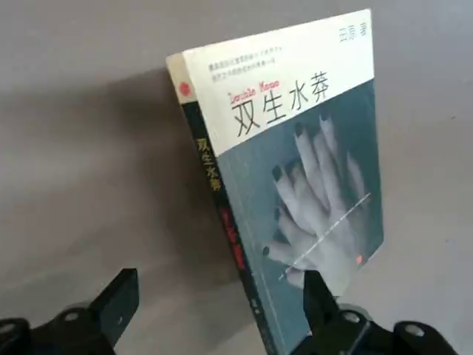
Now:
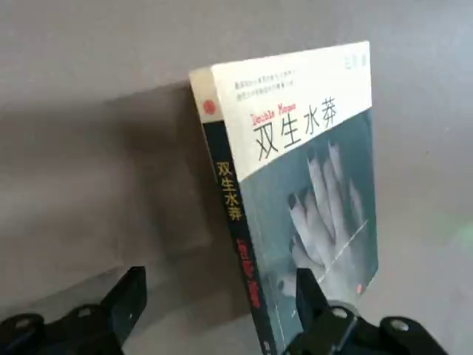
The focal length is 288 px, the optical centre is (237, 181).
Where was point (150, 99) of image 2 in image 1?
[142, 82]
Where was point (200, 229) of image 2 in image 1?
[196, 199]
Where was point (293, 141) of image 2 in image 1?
[276, 117]
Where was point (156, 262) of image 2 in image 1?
[156, 227]
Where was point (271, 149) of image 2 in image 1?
[252, 125]
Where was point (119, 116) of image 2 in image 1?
[114, 99]
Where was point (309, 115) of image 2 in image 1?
[295, 90]
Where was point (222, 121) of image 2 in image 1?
[196, 102]
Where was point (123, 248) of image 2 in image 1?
[125, 214]
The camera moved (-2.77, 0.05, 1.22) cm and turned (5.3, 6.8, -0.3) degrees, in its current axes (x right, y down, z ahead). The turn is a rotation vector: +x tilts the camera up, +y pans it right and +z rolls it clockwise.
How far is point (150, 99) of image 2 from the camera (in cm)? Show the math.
In image 1: (142, 82)
Lens distortion: small
Without the rotation = (142, 82) rotated by (-5.3, -6.8, 0.3) degrees = (106, 106)
Disparity in x = 106 − 150 = -44 px
Pixels from centre = 106 − 237 = -131 px
Depth = (focal length × move right − pixels from centre × move ahead) ÷ disparity = (288 × (-2.77) − (-131) × 1.22) ÷ (-44) = (-797.76 − (-159.82)) ÷ (-44) = -637.94 ÷ (-44) = 14.5 cm
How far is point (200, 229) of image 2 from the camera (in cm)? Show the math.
In image 1: (196, 199)
Lens distortion: small
Without the rotation = (196, 199) rotated by (-5.3, -6.8, 0.3) degrees = (160, 226)
Disparity in x = 160 − 200 = -40 px
Pixels from centre = 160 − 237 = -77 px
Depth = (focal length × move right − pixels from centre × move ahead) ÷ disparity = (288 × (-2.77) − (-77) × 1.22) ÷ (-40) = (-797.76 − (-93.94)) ÷ (-40) = -703.82 ÷ (-40) = 17.6 cm
